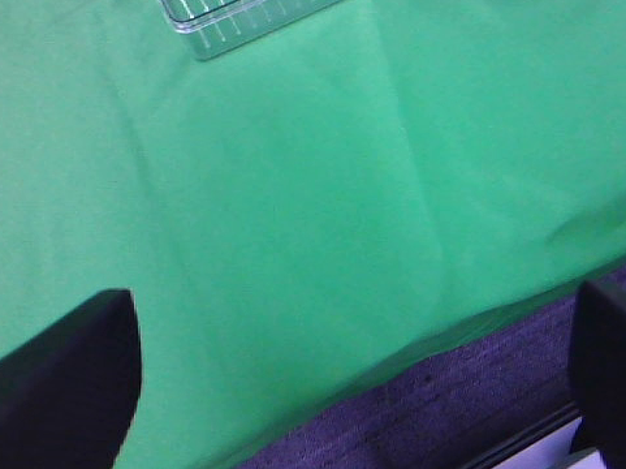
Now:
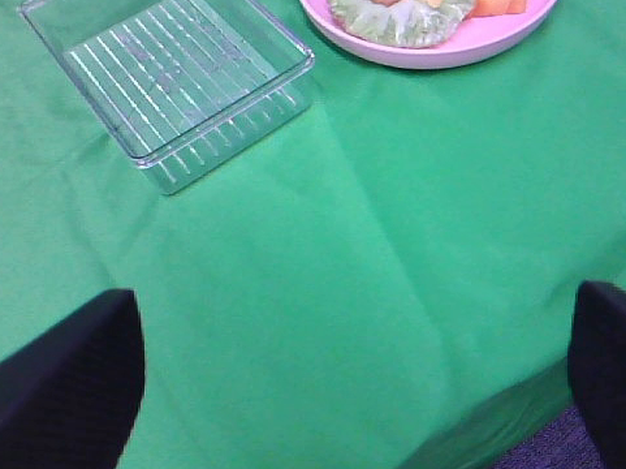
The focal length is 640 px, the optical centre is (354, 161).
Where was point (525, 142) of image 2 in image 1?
[567, 75]
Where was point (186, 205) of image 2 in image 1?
[217, 73]
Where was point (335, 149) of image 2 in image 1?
[374, 44]
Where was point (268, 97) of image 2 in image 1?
out of view
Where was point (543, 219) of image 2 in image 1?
[566, 158]
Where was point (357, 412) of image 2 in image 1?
[353, 305]
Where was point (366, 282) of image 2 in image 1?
[382, 186]
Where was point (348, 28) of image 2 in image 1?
out of view
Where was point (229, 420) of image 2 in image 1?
[235, 289]
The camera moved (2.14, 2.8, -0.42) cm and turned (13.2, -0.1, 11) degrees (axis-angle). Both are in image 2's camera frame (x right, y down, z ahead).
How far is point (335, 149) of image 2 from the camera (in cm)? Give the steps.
In image 1: (374, 44)
Lens distortion: small
Without the rotation = (374, 44) rotated by (-13.2, 0.1, -11) degrees = (366, 190)
Parallax in y = 190 - 149 = 41 px
Pixels from centre = 190 - 161 = 29 px
Depth = (focal length * move down - pixels from centre * move ahead) / parallax = (640 * 2.8 - 29 * (-0.42)) / 41 = (1792 - (-12.18)) / 41 = 1804.18 / 41 = 44.0 cm
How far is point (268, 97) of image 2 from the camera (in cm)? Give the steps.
In image 1: out of view, so can't triangulate
Depth: about 41.0 cm
